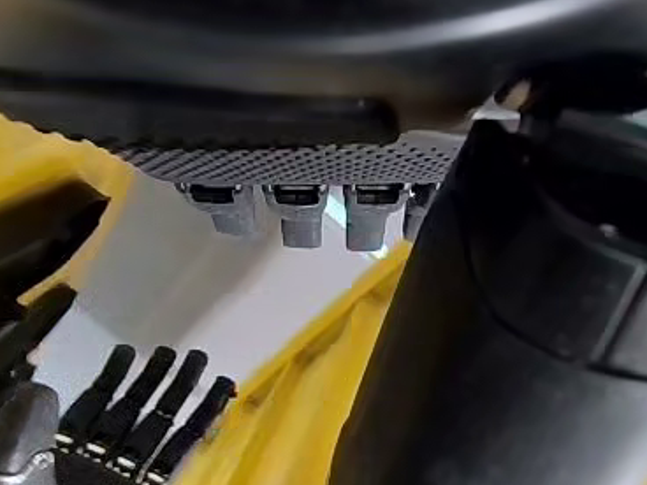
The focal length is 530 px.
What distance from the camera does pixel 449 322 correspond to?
6.4 centimetres

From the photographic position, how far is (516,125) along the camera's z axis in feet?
0.21

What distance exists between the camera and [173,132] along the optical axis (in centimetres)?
6.8

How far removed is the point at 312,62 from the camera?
55 millimetres

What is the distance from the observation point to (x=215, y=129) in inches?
2.63

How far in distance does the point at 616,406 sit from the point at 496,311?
0.058 feet

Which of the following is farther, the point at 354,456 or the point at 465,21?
the point at 354,456

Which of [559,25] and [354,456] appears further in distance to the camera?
[354,456]

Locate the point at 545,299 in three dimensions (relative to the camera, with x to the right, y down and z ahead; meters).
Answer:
(0.024, 0.006, 0.057)

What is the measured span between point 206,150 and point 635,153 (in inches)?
2.32

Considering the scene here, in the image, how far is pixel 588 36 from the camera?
0.162 ft

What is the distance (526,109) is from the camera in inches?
2.39

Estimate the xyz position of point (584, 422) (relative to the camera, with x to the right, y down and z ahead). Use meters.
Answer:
(0.031, 0.021, 0.060)

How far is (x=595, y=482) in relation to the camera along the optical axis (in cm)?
6.3

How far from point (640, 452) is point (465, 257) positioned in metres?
0.03

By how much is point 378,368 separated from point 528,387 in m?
0.02

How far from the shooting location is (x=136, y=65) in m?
0.06

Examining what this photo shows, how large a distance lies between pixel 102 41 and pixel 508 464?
0.216ft

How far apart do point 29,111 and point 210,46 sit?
0.089 feet

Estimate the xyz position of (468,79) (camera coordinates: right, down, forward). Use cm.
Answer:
(1.5, -1.7, 5.7)
